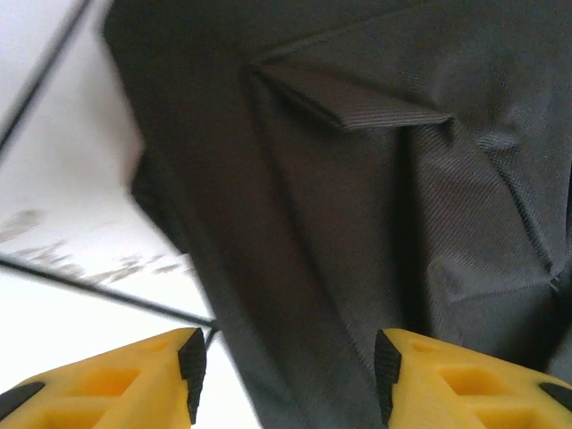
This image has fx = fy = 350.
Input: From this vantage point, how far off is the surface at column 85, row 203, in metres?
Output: about 0.127 metres
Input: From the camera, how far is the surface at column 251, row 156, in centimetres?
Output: about 13.8 centimetres
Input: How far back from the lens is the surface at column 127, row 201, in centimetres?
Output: about 13.5 centimetres
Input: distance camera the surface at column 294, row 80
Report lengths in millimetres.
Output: about 141 millimetres
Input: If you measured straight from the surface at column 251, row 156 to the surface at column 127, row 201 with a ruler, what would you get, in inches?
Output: about 2.0 inches
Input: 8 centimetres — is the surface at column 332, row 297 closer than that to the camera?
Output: nope
